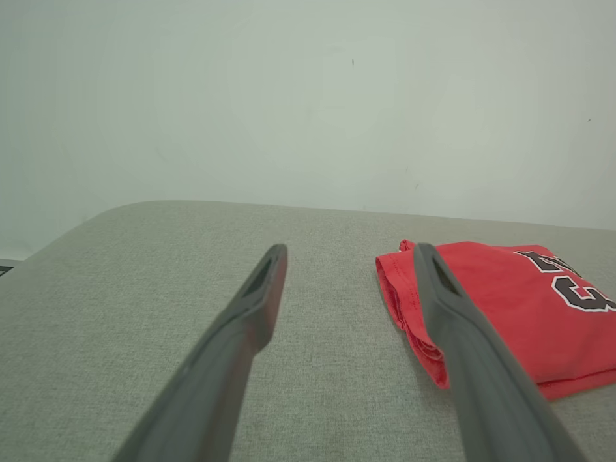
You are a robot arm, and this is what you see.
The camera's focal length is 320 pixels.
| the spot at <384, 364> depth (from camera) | 0.231 m |
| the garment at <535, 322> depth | 0.226 m |
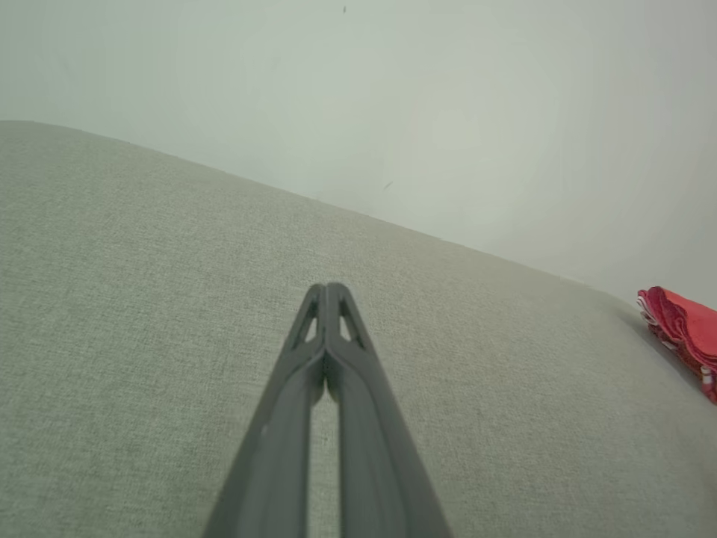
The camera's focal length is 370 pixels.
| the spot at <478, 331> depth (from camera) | 0.324 m |
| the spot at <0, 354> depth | 0.153 m |
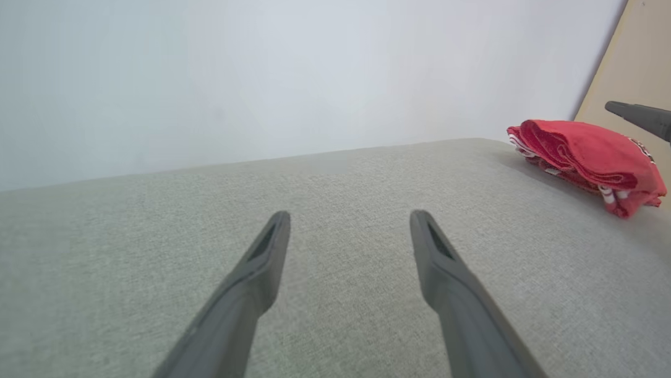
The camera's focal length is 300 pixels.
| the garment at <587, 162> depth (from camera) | 0.319 m |
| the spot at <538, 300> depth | 0.172 m |
